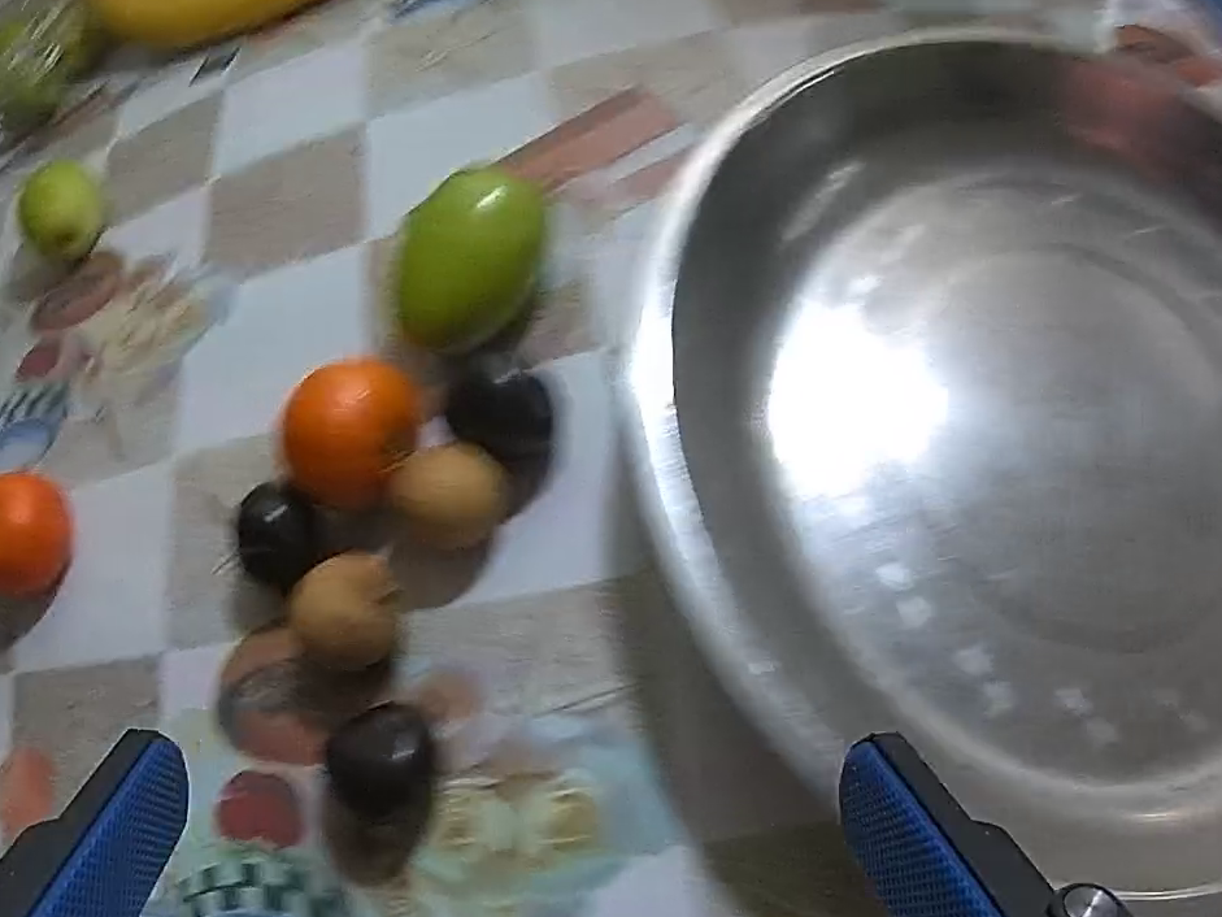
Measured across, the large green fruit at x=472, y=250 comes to 3.6 centimetres.
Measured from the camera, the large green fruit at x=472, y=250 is 18.9 centimetres away.
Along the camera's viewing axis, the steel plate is 16.3 centimetres out.
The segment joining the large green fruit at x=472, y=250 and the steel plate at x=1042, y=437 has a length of 15.0 centimetres.
